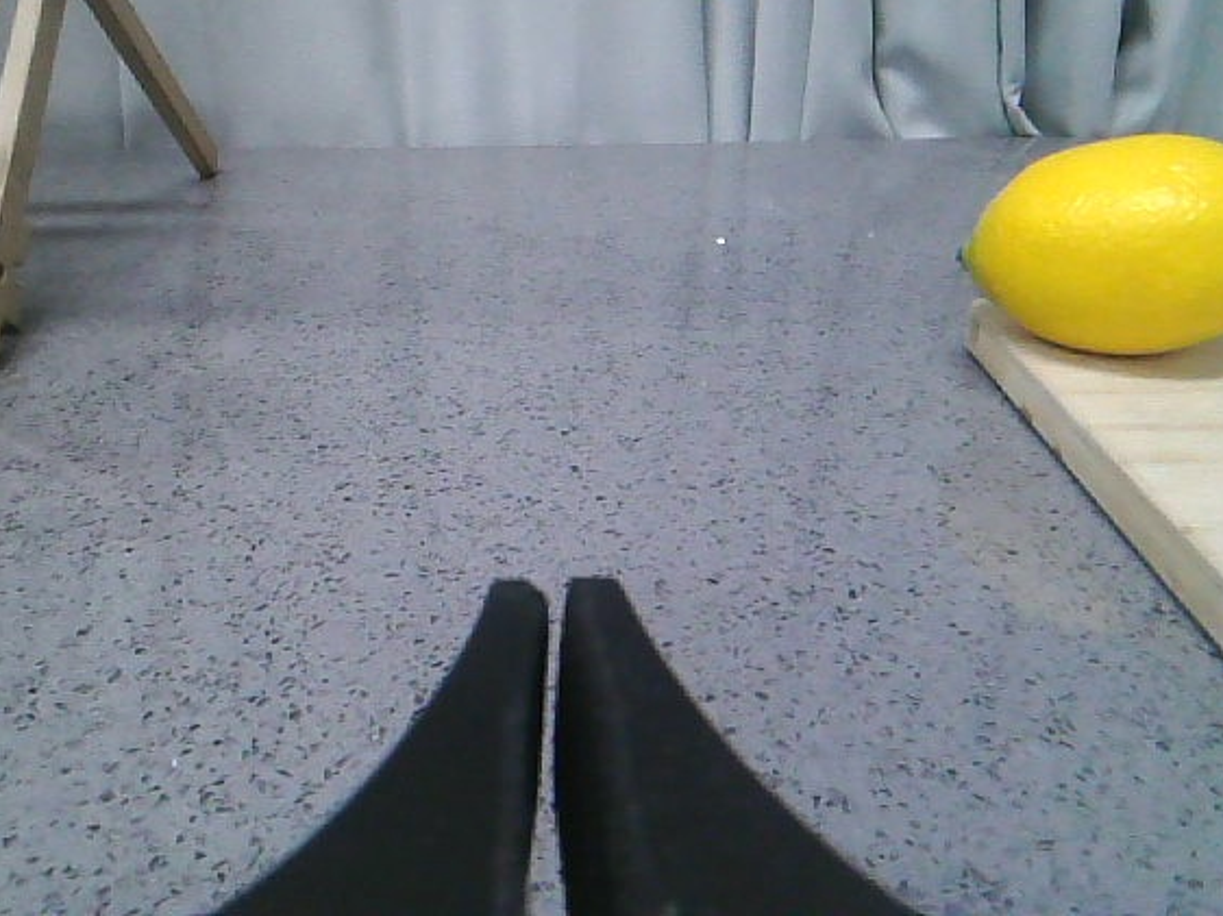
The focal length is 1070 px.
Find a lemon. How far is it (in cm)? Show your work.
Pixel: (1113, 246)
Edges: (1106, 140), (1106, 351)
Size in the image = 351 - 140 = 211 px
Physical size ≈ 6.4 cm
Distance = focal length · physical size / size in the image = 1070 · 6.4 / 211 = 32.5 cm
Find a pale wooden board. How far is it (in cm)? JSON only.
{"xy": [1152, 431], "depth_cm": 29.3}
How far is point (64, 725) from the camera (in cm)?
22.5
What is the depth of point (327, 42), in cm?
66.9
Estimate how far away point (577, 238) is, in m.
0.516
